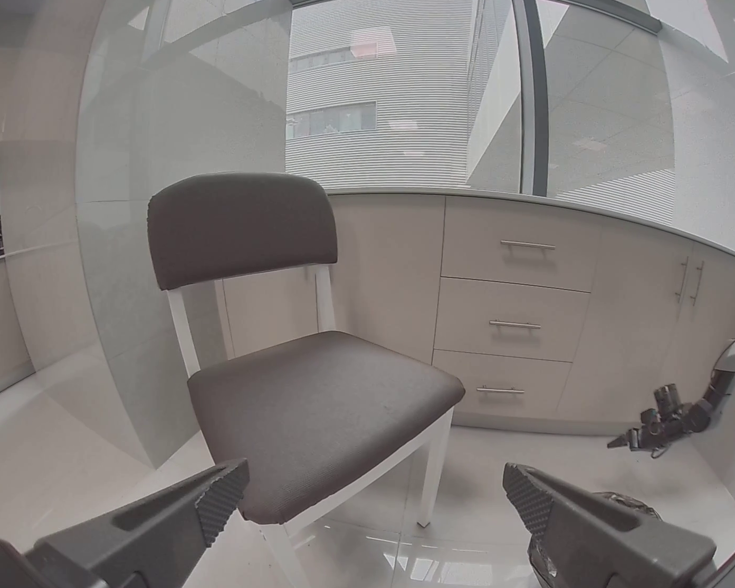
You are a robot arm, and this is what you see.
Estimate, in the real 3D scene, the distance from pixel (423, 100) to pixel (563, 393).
roughly 1328 millimetres
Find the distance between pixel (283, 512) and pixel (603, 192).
roughly 1512 millimetres
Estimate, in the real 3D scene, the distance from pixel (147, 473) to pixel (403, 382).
roughly 893 millimetres
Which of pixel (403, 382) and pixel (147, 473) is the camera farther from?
pixel (147, 473)
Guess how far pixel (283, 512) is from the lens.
roughly 197 millimetres
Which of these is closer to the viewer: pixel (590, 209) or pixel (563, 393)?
pixel (590, 209)
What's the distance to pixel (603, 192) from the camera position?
roughly 949 millimetres
